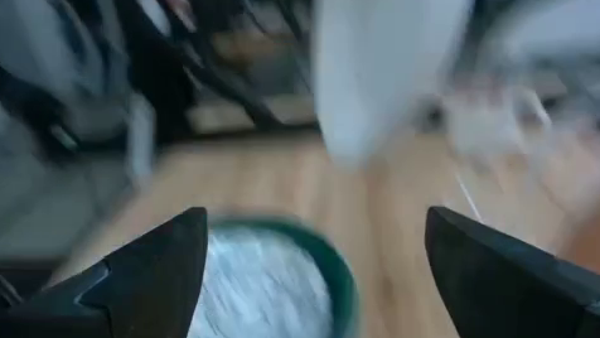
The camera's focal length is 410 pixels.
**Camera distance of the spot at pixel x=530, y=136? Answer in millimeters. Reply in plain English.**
It's roughly 626 millimetres from the lens.

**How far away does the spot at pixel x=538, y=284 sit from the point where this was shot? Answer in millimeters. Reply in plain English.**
Approximately 68 millimetres.

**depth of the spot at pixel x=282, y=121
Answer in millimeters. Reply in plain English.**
774 millimetres from the camera.

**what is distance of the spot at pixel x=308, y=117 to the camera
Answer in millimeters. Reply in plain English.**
The spot at pixel x=308, y=117 sits about 782 millimetres away.

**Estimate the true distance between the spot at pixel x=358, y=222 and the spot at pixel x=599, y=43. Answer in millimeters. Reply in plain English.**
roughly 315 millimetres

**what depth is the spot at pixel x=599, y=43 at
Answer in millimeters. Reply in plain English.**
That's 411 millimetres.

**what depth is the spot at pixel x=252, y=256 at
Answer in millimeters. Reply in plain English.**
445 millimetres or so.

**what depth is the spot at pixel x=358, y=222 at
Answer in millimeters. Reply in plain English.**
About 512 millimetres from the camera.

